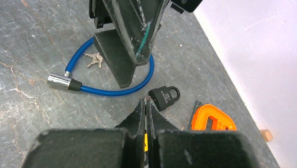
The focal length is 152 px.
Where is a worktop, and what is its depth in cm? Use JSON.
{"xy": [31, 46], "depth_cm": 31.6}
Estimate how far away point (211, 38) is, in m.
0.582
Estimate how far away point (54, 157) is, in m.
0.030
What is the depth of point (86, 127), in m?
0.304
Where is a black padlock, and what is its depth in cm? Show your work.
Position in the image: (163, 98)
Edges: (160, 87), (171, 105)
Size in pixels = √((171 - 160)² + (105 - 87)²) = 21 px
True size ≈ 5.3 cm
Distance from the camera = focal length × true size / size in pixels = 152 × 5.3 / 21 = 38.4 cm
